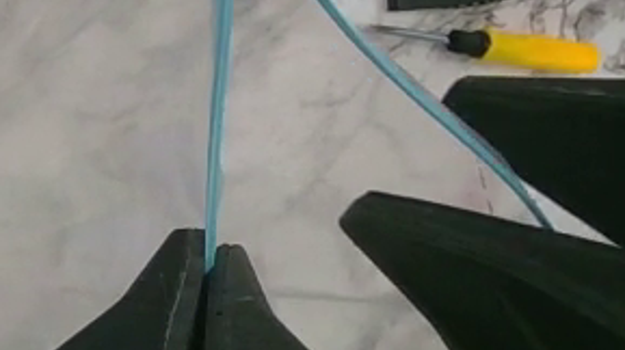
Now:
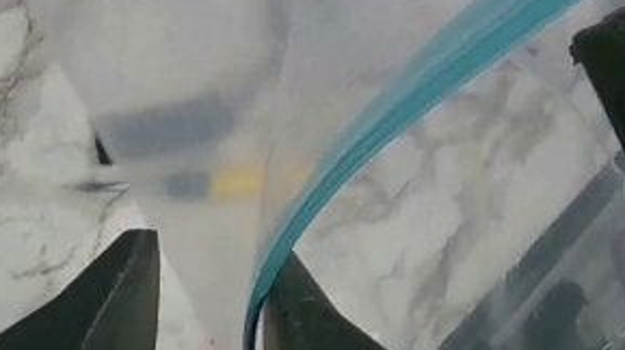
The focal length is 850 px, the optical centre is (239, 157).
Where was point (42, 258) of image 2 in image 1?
[328, 90]
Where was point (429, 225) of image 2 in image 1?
out of view
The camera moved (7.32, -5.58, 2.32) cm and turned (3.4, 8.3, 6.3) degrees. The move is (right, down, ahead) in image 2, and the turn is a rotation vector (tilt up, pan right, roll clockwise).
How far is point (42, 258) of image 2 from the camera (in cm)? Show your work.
Match in image 1: (328, 90)
Lens distortion: small
Corrected for the turn = (328, 90) rotated by (-3.4, -8.3, -6.3) degrees = (200, 138)
Disparity in x = 200 - 42 = 158 px
Pixels from centre = 200 - 239 = -39 px
Depth = (focal length * move right - pixels from centre * move ahead) / disparity = (850 * 7.32 - (-39) * 2.32) / 158 = (6222 - (-90.48)) / 158 = 6312.48 / 158 = 40.0 cm
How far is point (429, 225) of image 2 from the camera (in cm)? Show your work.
Match in image 1: out of view, so can't triangulate
Estimated depth ~ 52.9 cm
